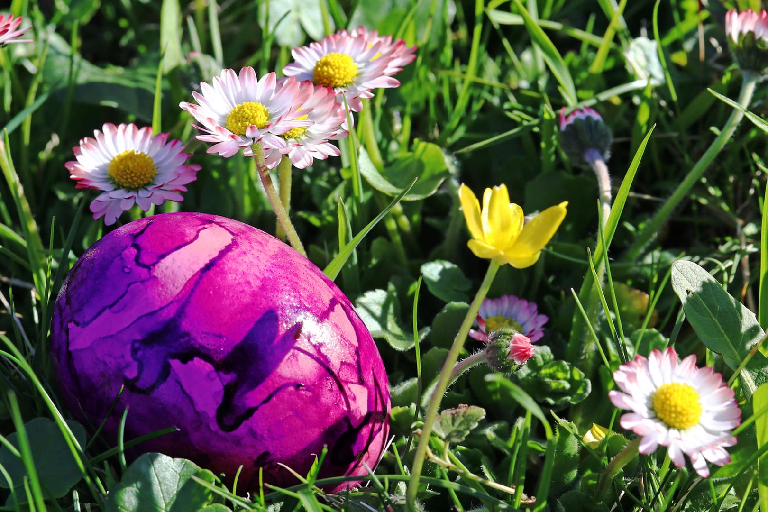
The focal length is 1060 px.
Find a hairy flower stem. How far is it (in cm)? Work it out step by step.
Position in the image: (696, 169)
Opposite edges: (630, 260), (759, 77)
Span in pixels = sqrt((759 - 630)^2 + (260 - 77)^2) = 224 px
True span: about 4.6 cm
Distance from the camera = focal length * true span / span in pixels = 1060 * 4.6 / 224 = 21.8 cm
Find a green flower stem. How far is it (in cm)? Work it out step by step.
Position in the image: (445, 381)
Opposite edges: (408, 506), (491, 260)
Span in pixels = sqrt((491 - 408)^2 + (506 - 260)^2) = 260 px
True span: about 4.1 cm
Distance from the camera = focal length * true span / span in pixels = 1060 * 4.1 / 260 = 16.7 cm
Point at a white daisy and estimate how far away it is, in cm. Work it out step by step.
Position in the image: (131, 169)
Opposite edges: (68, 169), (198, 169)
Span in pixels = 198 - 68 = 130 px
True span: about 2.6 cm
Distance from the camera = focal length * true span / span in pixels = 1060 * 2.6 / 130 = 21.2 cm
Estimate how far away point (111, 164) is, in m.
0.209
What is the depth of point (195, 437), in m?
0.175
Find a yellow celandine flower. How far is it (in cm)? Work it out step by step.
Position in the image: (507, 227)
Opposite edges: (461, 209), (548, 241)
Span in pixels = sqrt((548 - 461)^2 + (241 - 209)^2) = 93 px
True span: about 1.4 cm
Distance from the camera = focal length * true span / span in pixels = 1060 * 1.4 / 93 = 16.0 cm
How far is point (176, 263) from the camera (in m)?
0.179
